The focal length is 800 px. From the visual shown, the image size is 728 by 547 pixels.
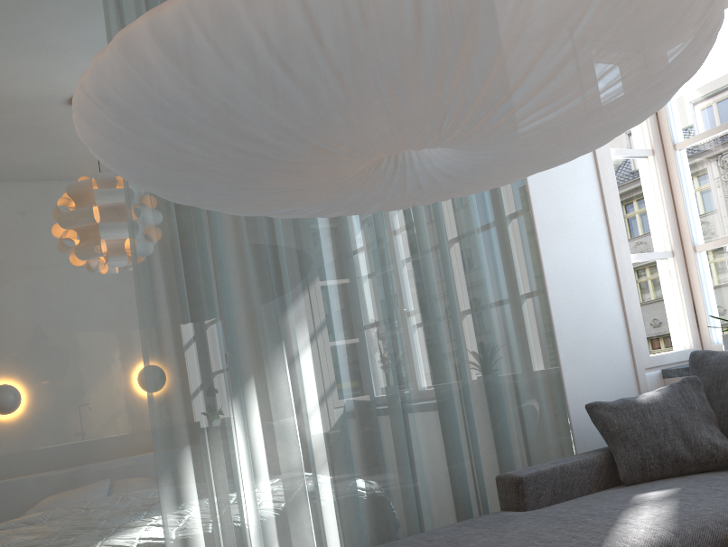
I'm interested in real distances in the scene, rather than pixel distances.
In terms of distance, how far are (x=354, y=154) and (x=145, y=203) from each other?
1.34 metres

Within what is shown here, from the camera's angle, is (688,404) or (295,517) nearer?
(295,517)

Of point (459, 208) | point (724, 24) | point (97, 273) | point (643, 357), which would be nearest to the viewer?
point (97, 273)

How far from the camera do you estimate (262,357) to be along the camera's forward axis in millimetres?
2879

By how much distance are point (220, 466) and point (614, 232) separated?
2.19 meters

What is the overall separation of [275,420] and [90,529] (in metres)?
0.70

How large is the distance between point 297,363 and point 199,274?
480 millimetres

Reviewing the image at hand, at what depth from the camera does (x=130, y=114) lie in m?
1.55

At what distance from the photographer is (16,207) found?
2.60 m

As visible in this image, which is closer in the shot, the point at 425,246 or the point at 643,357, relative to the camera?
the point at 425,246

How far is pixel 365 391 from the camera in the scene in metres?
3.04

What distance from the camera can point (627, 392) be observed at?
3.67 metres

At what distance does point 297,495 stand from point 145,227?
1080 millimetres

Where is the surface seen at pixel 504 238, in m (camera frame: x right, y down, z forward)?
(0.62, -0.15, 3.51)

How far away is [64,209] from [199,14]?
1.55m

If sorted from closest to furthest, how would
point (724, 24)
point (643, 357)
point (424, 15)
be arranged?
point (424, 15), point (643, 357), point (724, 24)

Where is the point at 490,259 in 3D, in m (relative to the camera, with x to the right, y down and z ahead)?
(0.55, -0.06, 3.45)

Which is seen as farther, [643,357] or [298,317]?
[643,357]

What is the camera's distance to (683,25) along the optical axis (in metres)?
1.52

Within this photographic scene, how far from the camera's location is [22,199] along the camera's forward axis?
2.62 meters

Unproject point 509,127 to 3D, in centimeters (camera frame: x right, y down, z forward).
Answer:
(30, -30, 168)

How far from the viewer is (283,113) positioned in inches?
57.9

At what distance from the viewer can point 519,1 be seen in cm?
130
